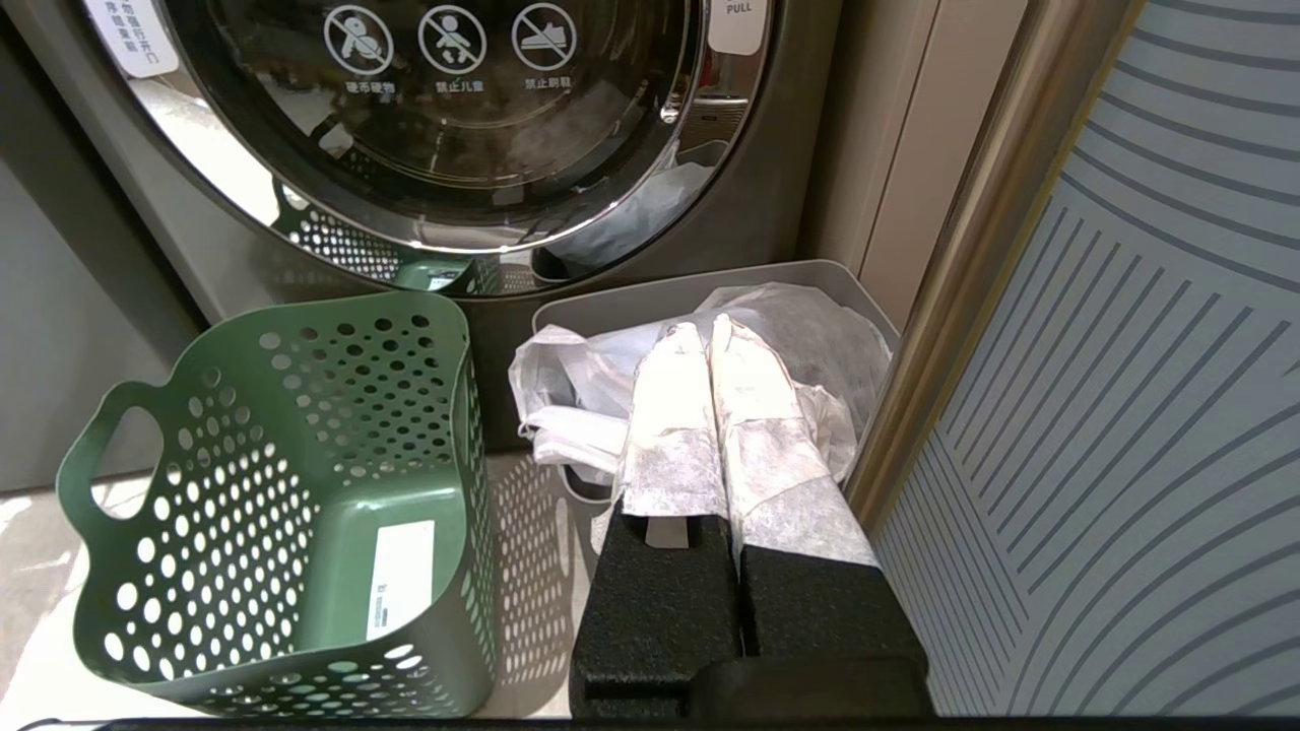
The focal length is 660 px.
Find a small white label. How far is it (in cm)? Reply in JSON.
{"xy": [403, 541], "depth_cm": 82.2}
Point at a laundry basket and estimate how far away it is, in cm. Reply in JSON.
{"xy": [309, 531], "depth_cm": 79.5}
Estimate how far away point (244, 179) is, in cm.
58.3
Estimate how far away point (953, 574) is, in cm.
41.6
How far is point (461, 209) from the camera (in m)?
0.637
